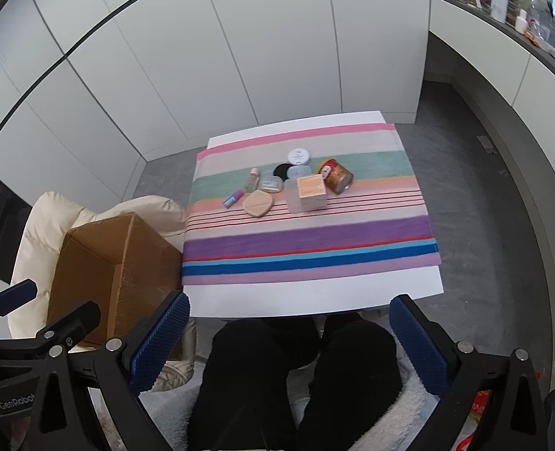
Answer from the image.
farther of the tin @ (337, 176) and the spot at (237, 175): the spot at (237, 175)
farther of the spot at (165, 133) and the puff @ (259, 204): the spot at (165, 133)
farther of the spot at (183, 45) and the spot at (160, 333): the spot at (183, 45)
